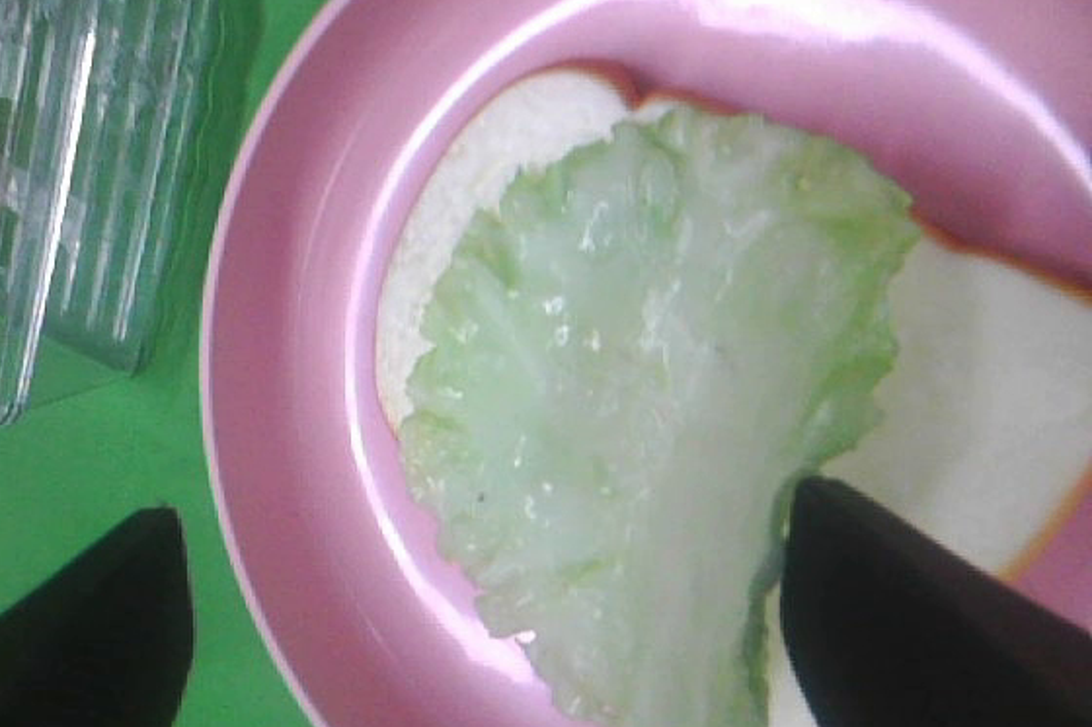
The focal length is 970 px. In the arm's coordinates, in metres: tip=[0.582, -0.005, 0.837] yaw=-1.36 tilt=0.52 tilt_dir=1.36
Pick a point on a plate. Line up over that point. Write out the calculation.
Plate: pixel (295, 269)
Going straight down, the gripper lands at: (664, 401)
Offset right in the image ≈ -0.089 m
Offset up in the image ≈ 0.022 m
Image right, in the arm's axes = (cos(yaw), sin(yaw)) = (cos(-1.36), sin(-1.36)) = (0.209, -0.978)
Image up, in the arm's axes = (-sin(yaw), cos(yaw)) = (0.978, 0.209)
Move = offset right × image right + offset up × image up = -0.089 × (0.209, -0.978) + 0.022 × (0.978, 0.209) = (0.003, 0.092) m
Goal = tip + move = (0.582, -0.005) + (0.003, 0.092) = (0.585, 0.087) m
Distance to move = √(0.003² + 0.092²) = 0.092 m
Lined up before the move (within 0.02 m)? 0.092 ≥ 0.02, so no
